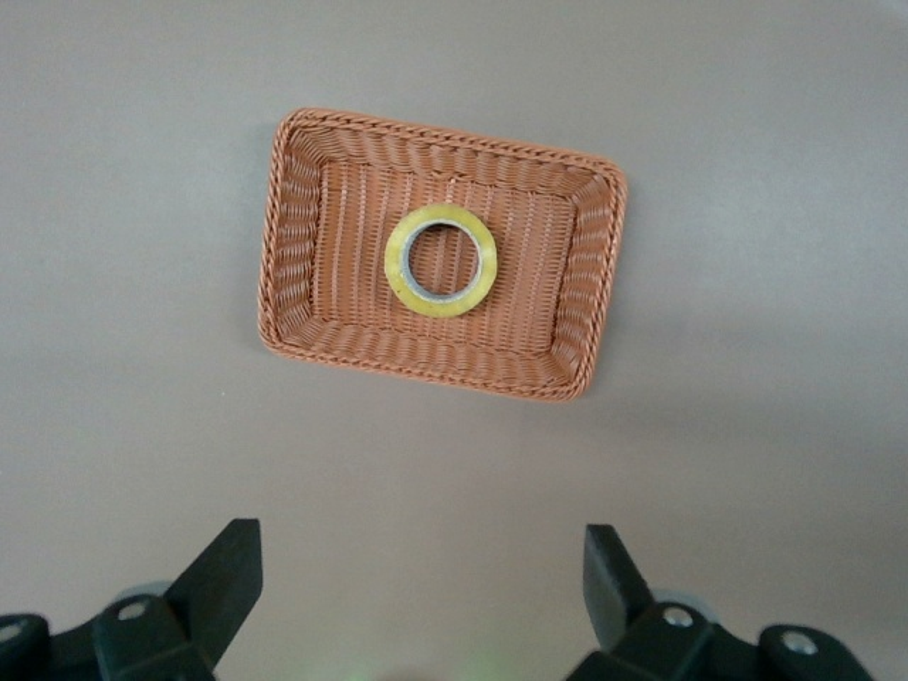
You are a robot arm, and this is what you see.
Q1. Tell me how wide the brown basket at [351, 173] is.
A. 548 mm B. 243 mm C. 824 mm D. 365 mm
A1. B.

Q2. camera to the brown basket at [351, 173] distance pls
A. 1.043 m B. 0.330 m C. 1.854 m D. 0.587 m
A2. D.

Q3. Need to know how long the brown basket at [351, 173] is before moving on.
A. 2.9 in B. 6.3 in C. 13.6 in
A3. C.

